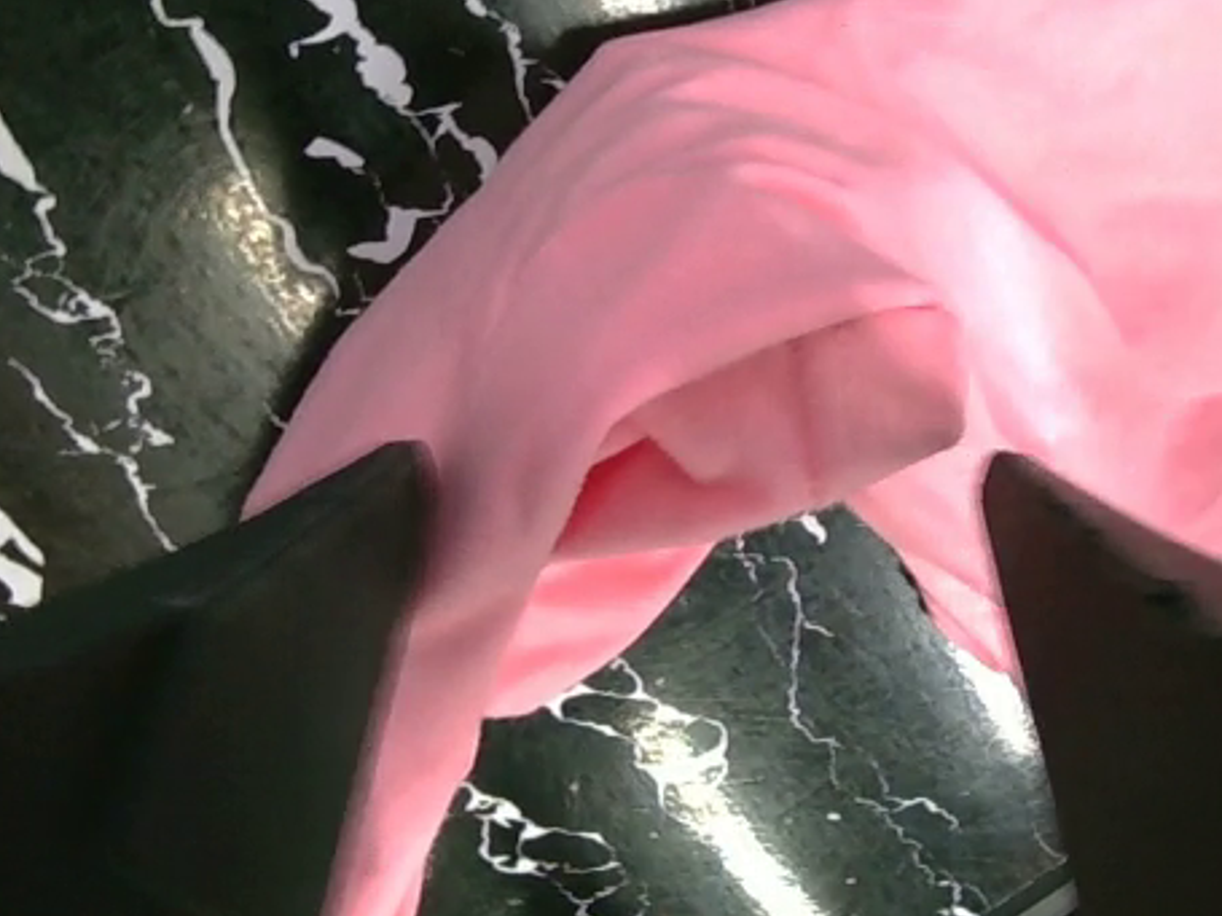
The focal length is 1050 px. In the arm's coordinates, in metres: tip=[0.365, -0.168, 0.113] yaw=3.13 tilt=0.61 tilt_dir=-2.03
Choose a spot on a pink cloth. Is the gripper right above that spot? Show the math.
Pink cloth: at (1102, 218)
Spot straight below the gripper: (702, 473)
Error right in the image ≈ 0.125 m
Error up in the image ≈ 0.014 m
Image right, in the arm's axes = (cos(yaw), sin(yaw)) = (cos(3.13), sin(3.13)) = (-1.000, 0.012)
Image up, in the arm's axes = (-sin(yaw), cos(yaw)) = (-0.012, -1.000)
Move = error right × image right + error up × image up = 0.125 × (-1.000, 0.012) + 0.014 × (-0.012, -1.000) = (-0.125, -0.013) m
Target = tip + move = (0.365, -0.168) + (-0.125, -0.013) = (0.240, -0.181) m
Length of the move = √((-0.125)² + (-0.013)²) = 0.126 m
Lined up (within 0.02 m)? 0.126 ≥ 0.02, so no
